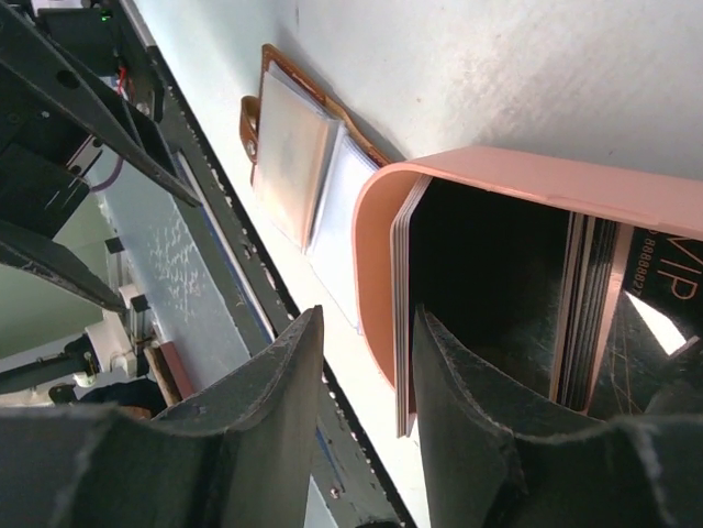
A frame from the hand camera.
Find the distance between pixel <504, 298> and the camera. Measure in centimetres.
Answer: 17.0cm
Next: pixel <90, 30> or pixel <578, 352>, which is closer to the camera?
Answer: pixel <578, 352>
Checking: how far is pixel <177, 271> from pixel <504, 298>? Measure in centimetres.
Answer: 50.7cm
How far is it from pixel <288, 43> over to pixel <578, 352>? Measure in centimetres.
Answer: 21.3cm
